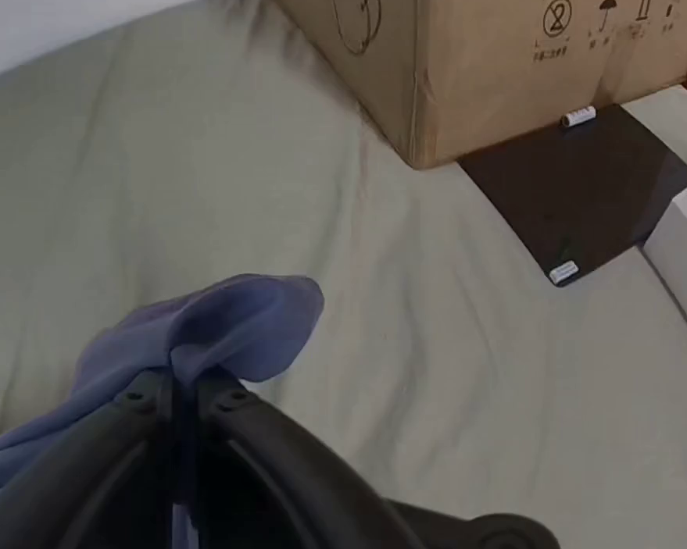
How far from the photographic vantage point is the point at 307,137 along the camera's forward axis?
1.509 ft

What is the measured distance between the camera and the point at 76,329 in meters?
0.330

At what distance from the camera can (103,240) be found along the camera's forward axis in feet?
1.260

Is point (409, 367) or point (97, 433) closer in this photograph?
point (97, 433)

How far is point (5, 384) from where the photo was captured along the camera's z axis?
296 mm

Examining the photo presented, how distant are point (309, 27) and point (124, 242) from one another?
0.405 m

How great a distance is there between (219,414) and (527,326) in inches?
12.04

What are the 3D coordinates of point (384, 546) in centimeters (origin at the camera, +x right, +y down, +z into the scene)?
(0.9, 3.9, 5.9)

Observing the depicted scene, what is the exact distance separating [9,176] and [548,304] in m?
0.611

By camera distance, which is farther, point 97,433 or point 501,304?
point 501,304

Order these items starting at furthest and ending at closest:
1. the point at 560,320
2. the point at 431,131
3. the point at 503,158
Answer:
1. the point at 503,158
2. the point at 431,131
3. the point at 560,320

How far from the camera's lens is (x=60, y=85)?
55.6 cm

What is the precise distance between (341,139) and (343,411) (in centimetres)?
27.9

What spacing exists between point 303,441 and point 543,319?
12.22 inches

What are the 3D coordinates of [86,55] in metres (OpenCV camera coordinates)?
(-0.431, -0.382, 0.609)

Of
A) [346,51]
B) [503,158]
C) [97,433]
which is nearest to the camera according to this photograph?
[97,433]

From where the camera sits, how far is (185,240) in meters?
0.385

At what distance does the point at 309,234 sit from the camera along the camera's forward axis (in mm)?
389

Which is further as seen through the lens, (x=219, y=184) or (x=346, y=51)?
(x=346, y=51)

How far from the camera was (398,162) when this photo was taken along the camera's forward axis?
44.0cm

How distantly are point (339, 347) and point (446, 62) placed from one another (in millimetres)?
241

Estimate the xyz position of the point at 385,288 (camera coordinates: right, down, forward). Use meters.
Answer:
(0.034, 0.012, 0.361)

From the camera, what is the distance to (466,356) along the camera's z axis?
1.081ft
